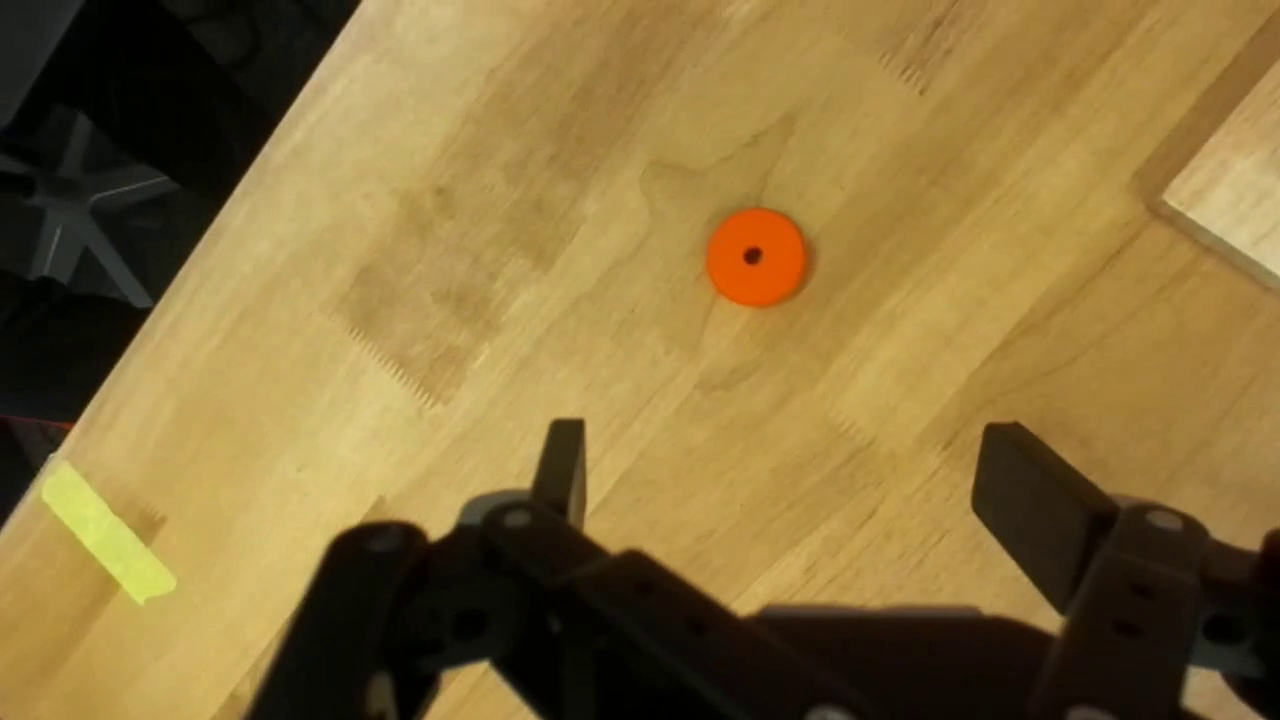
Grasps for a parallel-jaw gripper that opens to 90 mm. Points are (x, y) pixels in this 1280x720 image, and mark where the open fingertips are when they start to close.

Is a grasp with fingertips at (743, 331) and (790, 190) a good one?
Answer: Yes

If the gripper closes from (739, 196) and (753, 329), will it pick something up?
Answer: Yes

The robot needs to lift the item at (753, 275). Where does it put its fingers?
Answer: [[693, 301], [827, 215]]

